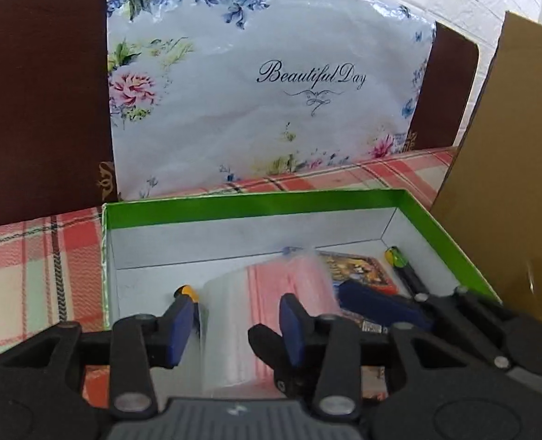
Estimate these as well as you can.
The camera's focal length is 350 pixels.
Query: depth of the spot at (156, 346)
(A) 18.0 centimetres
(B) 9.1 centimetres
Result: (B) 9.1 centimetres
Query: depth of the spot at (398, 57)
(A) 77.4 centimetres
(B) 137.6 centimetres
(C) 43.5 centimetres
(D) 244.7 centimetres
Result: (C) 43.5 centimetres
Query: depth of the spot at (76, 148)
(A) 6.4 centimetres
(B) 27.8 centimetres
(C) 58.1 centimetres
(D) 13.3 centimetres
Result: (B) 27.8 centimetres
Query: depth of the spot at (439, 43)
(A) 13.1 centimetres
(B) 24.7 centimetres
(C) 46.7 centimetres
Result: (C) 46.7 centimetres
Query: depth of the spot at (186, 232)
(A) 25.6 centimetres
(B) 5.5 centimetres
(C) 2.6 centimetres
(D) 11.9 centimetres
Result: (A) 25.6 centimetres
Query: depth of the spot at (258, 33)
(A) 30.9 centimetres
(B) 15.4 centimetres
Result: (A) 30.9 centimetres
